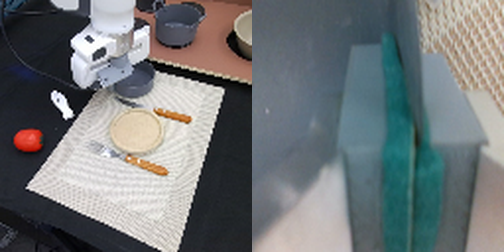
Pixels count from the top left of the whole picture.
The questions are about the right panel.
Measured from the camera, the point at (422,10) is 7.0 cm away.
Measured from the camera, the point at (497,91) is 7.8 cm away.
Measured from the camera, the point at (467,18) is 7.0 cm away.
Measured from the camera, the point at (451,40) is 7.2 cm away.
